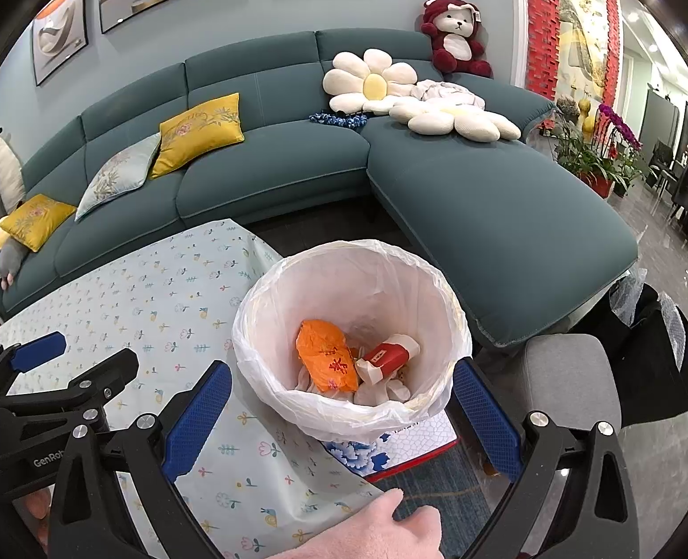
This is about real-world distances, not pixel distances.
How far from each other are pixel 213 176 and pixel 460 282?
2.671 ft

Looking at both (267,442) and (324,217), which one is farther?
(324,217)

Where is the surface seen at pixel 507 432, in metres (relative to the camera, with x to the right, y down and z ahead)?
(0.051, 0.047, 0.064)

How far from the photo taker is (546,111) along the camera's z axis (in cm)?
86.8

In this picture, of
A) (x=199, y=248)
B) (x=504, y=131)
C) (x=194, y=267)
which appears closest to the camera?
(x=194, y=267)

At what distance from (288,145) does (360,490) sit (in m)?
0.97

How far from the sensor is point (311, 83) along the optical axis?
113.1 centimetres

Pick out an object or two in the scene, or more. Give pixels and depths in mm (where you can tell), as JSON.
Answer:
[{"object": "pale embroidered cushion", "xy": [118, 170]}, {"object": "grey stool", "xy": [568, 379], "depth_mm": 387}, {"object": "crumpled orange wrapper", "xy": [326, 361], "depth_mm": 395}, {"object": "red-and-white carton", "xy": [388, 357], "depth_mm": 396}, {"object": "red-and-white teddy bear", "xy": [455, 40]}, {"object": "teal sectional sofa", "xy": [271, 166], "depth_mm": 832}]

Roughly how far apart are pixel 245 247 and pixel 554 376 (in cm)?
63.5

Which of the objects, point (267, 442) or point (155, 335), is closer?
point (267, 442)

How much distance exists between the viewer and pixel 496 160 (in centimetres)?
66.5

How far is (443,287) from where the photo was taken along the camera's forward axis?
32.6 cm

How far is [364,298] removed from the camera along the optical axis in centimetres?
43.7

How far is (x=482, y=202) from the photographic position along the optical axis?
0.55 meters

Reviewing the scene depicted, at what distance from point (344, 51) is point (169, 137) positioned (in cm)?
98.9

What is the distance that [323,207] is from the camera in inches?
50.15

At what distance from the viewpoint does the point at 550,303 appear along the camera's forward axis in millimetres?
424

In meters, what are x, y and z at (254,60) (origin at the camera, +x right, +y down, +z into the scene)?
(-0.457, -1.129, 1.019)
